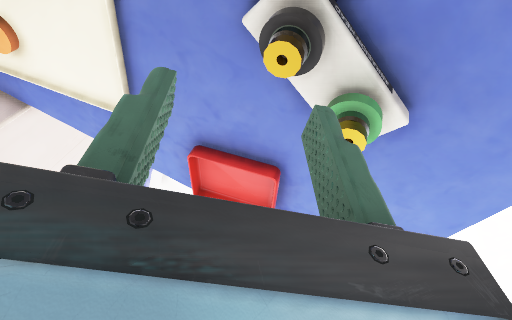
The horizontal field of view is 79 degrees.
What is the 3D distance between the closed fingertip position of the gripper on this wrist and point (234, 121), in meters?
0.241

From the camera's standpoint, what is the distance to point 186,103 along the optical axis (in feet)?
1.297

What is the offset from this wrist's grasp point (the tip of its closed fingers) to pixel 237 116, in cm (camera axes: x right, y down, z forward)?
(-1.7, -2.7, 23.2)

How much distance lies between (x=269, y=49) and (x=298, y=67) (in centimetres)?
2.5

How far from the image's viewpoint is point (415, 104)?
299mm

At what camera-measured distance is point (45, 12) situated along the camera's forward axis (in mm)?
363

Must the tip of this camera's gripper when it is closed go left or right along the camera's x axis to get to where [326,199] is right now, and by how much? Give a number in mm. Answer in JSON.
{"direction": "right", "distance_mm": 32}

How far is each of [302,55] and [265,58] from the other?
28 mm

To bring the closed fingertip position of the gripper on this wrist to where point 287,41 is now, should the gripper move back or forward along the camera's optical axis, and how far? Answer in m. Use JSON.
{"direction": "forward", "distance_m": 0.072}

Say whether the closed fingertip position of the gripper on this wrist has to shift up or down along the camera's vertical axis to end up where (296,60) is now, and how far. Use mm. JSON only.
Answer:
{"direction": "up", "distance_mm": 47}

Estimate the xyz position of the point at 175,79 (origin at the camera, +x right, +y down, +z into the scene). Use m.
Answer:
(-0.035, -0.035, 0.135)

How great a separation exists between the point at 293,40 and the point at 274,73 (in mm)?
28

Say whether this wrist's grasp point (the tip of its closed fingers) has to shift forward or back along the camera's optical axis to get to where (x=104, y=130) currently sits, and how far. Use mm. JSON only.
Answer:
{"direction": "back", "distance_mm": 56}

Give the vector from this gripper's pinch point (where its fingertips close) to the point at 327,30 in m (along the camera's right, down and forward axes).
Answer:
(0.065, -0.081, 0.105)

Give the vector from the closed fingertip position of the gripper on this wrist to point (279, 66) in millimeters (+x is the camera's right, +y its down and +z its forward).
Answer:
(24, -45, 87)

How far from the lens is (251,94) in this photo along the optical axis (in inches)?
13.91

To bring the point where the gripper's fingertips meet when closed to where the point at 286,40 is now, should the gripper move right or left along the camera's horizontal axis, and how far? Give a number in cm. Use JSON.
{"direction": "right", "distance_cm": 2.8}

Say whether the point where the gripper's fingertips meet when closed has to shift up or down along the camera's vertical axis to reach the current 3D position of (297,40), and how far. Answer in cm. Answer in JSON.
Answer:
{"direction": "up", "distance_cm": 6.2}

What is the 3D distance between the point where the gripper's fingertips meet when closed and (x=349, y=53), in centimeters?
15.5

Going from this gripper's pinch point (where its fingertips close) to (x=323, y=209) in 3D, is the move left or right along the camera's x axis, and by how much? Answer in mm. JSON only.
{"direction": "right", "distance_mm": 31}
